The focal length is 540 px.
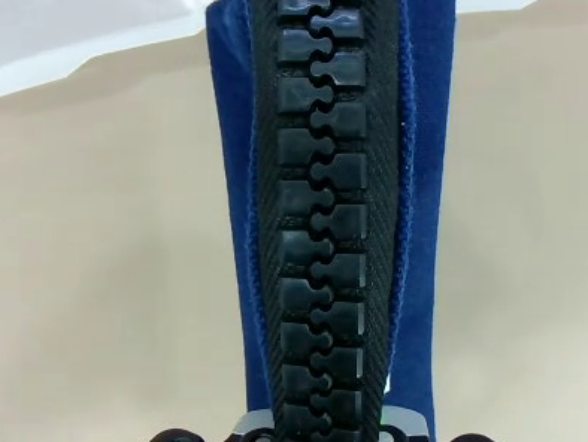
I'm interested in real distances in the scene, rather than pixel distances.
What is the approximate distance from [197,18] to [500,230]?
226 millimetres

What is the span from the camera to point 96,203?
1.070ft

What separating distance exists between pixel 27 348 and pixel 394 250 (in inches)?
13.97

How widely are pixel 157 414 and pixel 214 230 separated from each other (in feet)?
0.485

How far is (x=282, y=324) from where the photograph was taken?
0.256ft

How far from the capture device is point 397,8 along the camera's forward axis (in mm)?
78

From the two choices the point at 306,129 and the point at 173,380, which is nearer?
the point at 306,129

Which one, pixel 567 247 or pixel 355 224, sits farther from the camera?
pixel 567 247

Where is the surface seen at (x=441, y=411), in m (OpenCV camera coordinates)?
(0.106, 0.140, 0.371)

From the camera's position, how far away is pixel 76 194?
324mm

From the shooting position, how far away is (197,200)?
0.326 meters

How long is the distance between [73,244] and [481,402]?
1.008 ft

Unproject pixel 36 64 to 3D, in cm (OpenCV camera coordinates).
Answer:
(-12.3, -7.4, 23.1)

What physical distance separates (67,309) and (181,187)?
0.120 metres

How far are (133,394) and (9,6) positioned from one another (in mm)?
275

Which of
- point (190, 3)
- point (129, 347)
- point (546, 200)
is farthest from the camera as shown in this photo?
point (129, 347)

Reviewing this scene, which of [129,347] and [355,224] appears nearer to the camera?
[355,224]

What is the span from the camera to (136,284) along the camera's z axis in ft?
1.118

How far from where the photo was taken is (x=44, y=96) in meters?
0.307

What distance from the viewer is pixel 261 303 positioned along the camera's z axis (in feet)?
0.263

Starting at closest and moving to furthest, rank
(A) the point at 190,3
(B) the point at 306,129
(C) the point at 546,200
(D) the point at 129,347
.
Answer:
(B) the point at 306,129
(A) the point at 190,3
(C) the point at 546,200
(D) the point at 129,347

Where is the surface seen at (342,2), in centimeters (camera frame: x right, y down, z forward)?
(0.6, -3.0, 7.1)

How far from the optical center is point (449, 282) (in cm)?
34.3
